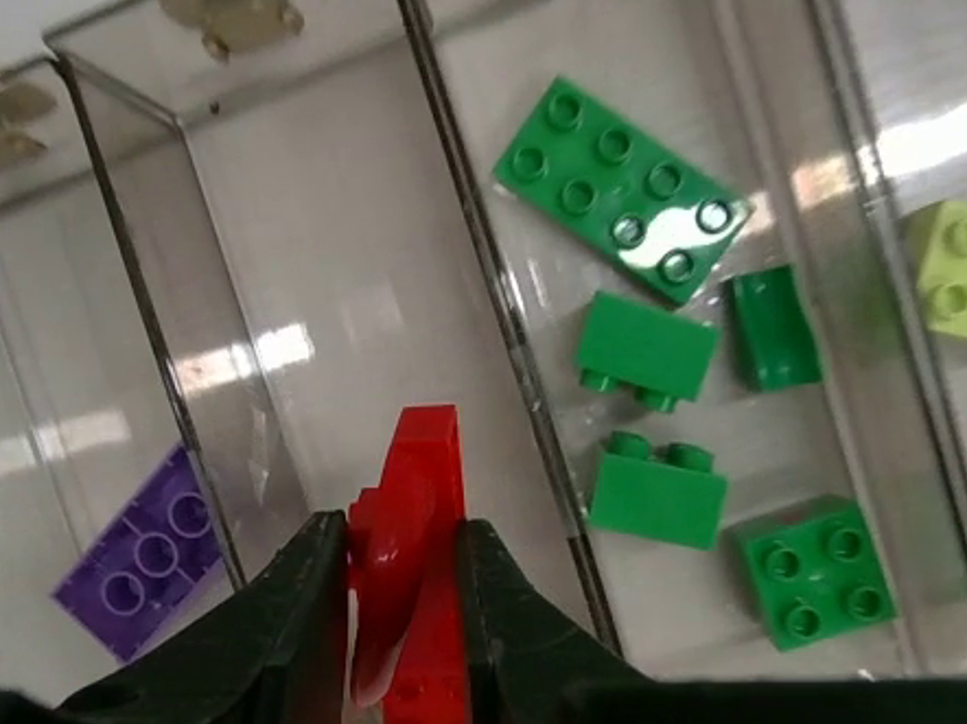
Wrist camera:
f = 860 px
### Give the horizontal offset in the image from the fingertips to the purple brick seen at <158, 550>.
Left by 7.3 cm.

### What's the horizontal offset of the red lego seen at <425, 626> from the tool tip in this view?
Right by 0.4 cm.

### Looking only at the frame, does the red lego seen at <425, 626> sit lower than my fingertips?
Yes.

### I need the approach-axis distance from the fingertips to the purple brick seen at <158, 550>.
4.9 cm.

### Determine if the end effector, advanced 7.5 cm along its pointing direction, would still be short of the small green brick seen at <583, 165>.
Yes.

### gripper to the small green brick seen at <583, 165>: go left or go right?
Right.

